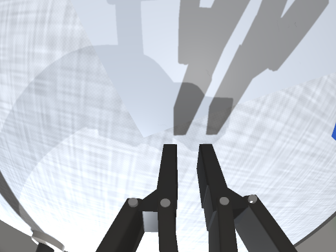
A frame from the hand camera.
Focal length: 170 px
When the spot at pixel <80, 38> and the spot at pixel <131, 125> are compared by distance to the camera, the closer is the spot at pixel <80, 38>.
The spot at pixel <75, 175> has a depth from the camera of 16.0 centimeters.
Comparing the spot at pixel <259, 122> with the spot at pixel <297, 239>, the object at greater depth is the spot at pixel <297, 239>.
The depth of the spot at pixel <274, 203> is 18.7 centimeters.
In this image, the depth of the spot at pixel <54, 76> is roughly 10.9 centimeters.
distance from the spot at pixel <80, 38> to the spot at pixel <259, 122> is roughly 14.5 centimeters
